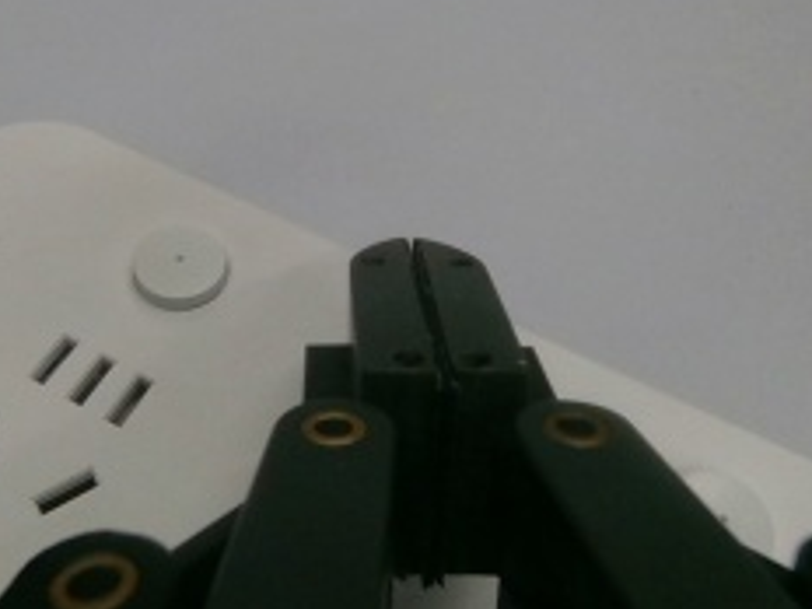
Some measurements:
[request] open gripper how much for the round button?
[reply] The physical width of the round button comes out to 1.4cm.
[request] In this picture, how far from the camera is the five-hole socket?
[reply] In camera coordinates, the five-hole socket has a depth of 10.1cm.
[request] Let me check the distance from the five-hole socket at (54,425) to the round button at (180,271).
[reply] The vector from the five-hole socket to the round button has a length of 2.8cm.
